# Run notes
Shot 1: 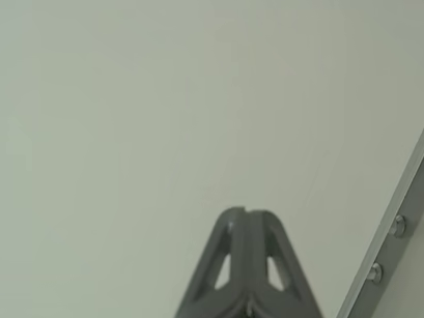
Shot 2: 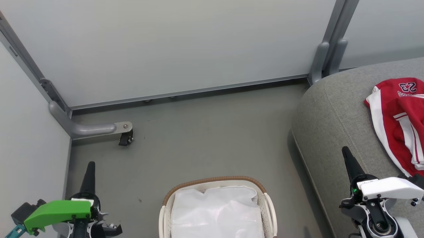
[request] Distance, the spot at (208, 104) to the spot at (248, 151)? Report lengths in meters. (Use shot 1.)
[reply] about 0.087 m
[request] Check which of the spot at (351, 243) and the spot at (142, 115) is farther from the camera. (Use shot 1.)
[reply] the spot at (351, 243)
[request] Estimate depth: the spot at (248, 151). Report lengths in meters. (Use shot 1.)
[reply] about 0.679 m
